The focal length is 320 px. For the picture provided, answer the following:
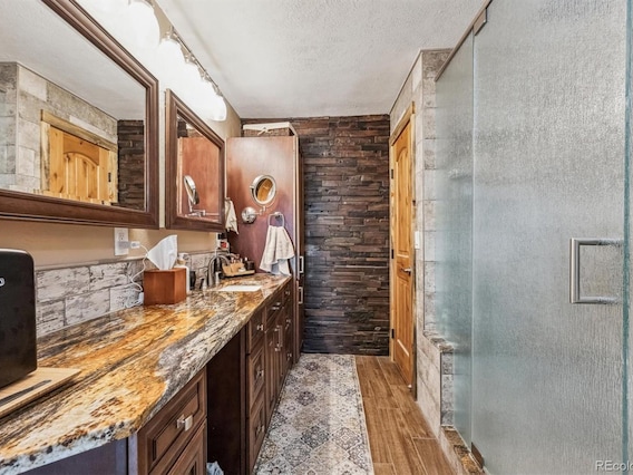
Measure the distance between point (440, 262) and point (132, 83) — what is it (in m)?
1.89

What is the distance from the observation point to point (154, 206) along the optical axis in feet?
5.02

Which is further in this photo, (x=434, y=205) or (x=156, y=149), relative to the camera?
(x=434, y=205)

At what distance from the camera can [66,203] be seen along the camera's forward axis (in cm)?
102

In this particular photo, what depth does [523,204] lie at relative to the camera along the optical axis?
117 cm

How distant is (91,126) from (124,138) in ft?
0.59

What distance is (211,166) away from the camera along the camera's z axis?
2.36 meters

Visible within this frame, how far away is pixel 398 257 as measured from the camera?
292 centimetres

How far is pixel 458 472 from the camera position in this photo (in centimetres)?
160

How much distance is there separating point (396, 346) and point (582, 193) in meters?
2.36

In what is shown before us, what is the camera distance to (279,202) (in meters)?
2.84

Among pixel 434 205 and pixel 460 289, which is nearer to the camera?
pixel 460 289

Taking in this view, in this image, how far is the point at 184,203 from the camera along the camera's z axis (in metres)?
1.91

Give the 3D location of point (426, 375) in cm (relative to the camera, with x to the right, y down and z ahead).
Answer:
(71, 89, 211)

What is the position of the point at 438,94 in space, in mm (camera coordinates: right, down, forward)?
(766, -902, 2053)

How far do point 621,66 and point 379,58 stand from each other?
1650 millimetres

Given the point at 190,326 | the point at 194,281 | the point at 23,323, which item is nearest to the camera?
the point at 23,323

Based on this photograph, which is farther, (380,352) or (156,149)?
(380,352)

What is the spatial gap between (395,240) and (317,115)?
146cm

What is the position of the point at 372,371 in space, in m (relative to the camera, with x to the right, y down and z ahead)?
(0.49, 1.18, 2.85)

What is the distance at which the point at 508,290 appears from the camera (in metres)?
1.26

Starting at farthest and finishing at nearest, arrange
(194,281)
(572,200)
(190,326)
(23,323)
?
1. (194,281)
2. (190,326)
3. (572,200)
4. (23,323)

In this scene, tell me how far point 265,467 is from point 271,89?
260 cm
